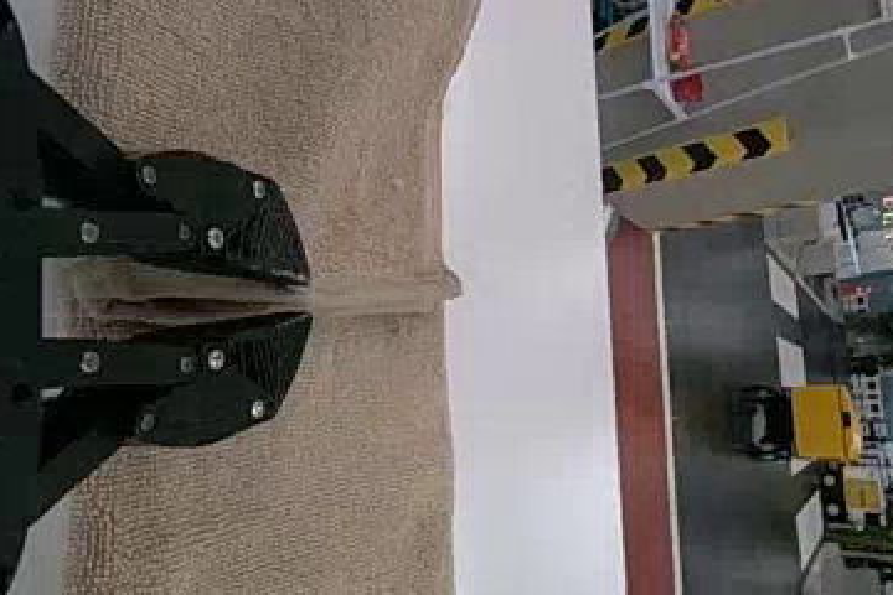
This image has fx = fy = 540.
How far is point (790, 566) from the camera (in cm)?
516.9
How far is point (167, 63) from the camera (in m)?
0.186
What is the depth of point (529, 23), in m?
0.429
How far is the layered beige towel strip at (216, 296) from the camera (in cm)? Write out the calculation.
Real span ≈ 15.0 cm
Endpoints: (70, 296), (445, 296)
Apparent span = 445 − 70 = 375 px
Distance = focal length × real span ÷ apparent span = 540 × 15.0 ÷ 375 = 21.6 cm
